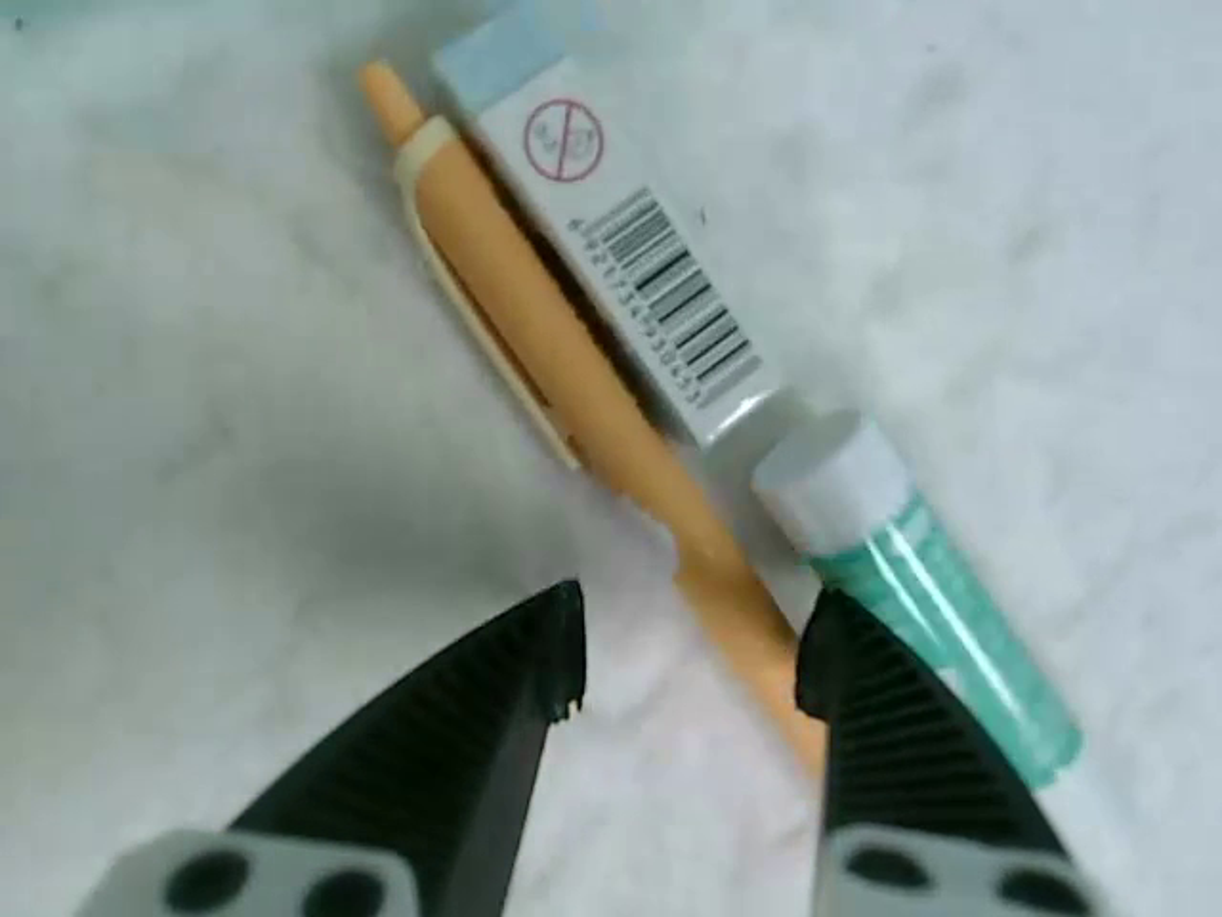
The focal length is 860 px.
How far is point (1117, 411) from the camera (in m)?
0.17
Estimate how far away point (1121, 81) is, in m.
0.16
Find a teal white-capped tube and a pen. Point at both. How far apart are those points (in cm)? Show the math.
Teal white-capped tube: at (833, 482), depth ≈ 14.0 cm
Pen: at (489, 268), depth ≈ 13.4 cm
Offset in the image plane ≈ 6.4 cm
Depth offset = 14.0 − 13.4 = 0.6 cm
Total distance = √(offset in the image plane² + depth offset²) = √(6.4² + 0.6²) = 6.4 cm
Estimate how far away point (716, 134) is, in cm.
14.8
